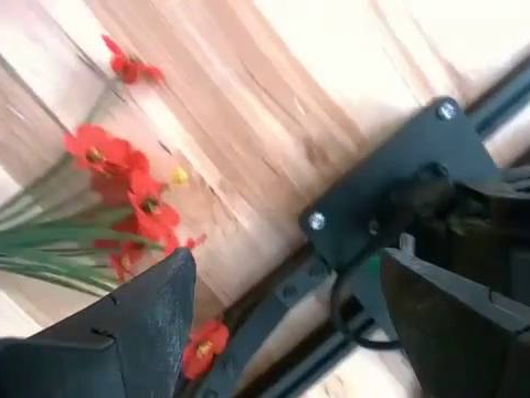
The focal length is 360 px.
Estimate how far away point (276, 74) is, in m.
0.23
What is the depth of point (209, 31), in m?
0.23
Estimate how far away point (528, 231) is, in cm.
10.3
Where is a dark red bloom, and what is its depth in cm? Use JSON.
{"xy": [205, 346], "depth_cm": 19.8}
